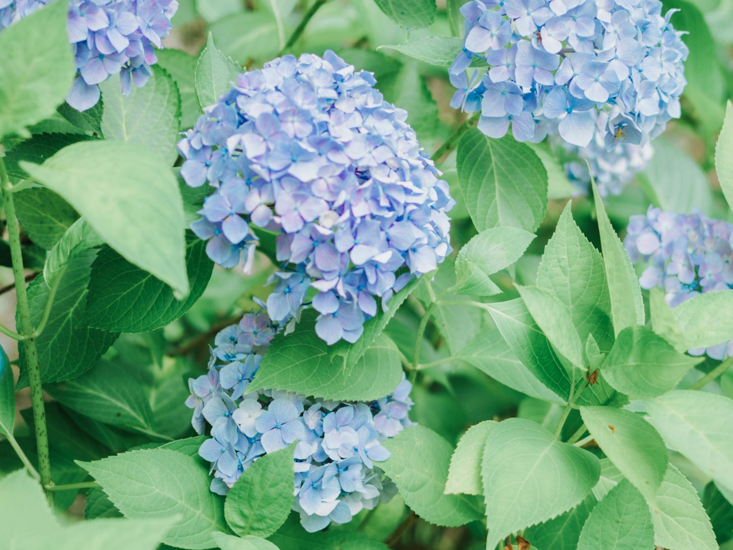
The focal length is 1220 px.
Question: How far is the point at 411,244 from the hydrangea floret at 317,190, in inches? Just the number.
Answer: 2.2

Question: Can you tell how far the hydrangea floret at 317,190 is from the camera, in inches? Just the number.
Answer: 24.0

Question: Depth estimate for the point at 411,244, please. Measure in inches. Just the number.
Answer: 24.5

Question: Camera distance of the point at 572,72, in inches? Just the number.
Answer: 27.1

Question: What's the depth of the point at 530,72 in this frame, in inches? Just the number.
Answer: 27.1

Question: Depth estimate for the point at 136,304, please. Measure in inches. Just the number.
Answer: 25.4

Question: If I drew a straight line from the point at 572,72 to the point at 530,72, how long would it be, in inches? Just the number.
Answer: 0.9

